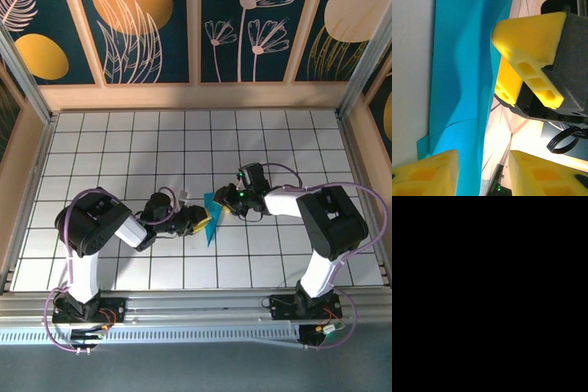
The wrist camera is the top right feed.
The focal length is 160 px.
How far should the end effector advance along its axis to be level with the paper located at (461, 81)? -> 2.5 cm
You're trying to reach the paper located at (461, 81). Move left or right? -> left
